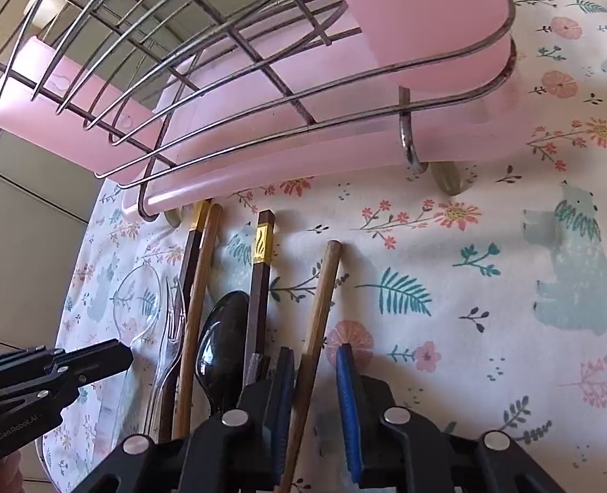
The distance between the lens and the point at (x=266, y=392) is 8.9 cm.
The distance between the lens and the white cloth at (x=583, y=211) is 9.5 cm.
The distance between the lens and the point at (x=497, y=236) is 11.3 cm.
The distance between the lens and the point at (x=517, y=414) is 8.1 cm.
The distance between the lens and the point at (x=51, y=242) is 63.6 cm.
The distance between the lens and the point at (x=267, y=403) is 8.4 cm.
